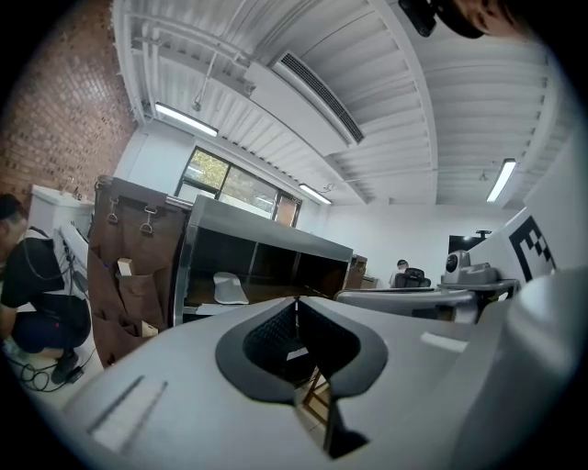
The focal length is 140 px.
Q: Depth to the surface at x=230, y=141, please. (in metres)
A: About 2.73 metres.
Q: farther from camera: the surface at x=257, y=187 than the surface at x=168, y=274?
A: Yes
Q: Who is nearer to the camera, the surface at x=291, y=127 or the surface at x=407, y=247?
A: The surface at x=291, y=127 is nearer the lens.
Q: Now determine: the surface at x=291, y=193 or the surface at x=256, y=143, which is farther from the camera?
A: The surface at x=291, y=193 is the farther one.
Q: How far does the surface at x=168, y=274 sit from the surface at x=291, y=127 in metres?
A: I get 2.13 metres.
Q: Give an estimate of the distance between the surface at x=291, y=193 and the surface at x=407, y=247. (in metres)
A: I get 3.59 metres.
Q: How far apart, point to point, are the surface at x=257, y=187 and the surface at x=230, y=141 in metres?
A: Straight line: 1.41 metres.
